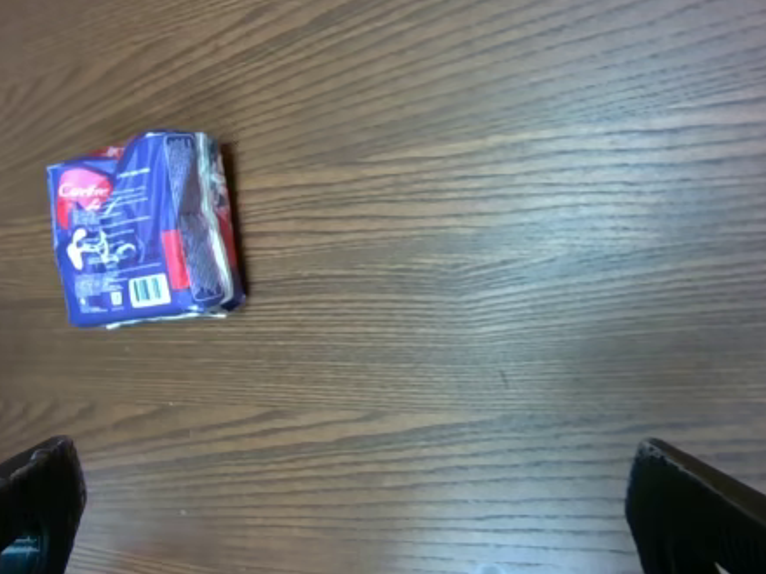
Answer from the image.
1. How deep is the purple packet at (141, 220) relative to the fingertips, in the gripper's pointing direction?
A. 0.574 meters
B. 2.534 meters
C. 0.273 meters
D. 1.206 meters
C
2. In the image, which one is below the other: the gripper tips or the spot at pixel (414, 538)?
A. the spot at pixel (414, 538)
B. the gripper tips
A
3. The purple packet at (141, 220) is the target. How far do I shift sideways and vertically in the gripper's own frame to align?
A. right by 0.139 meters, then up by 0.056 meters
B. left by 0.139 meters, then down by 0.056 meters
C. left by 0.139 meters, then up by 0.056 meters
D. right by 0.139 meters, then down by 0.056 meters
B
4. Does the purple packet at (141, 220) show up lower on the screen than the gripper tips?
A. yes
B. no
B
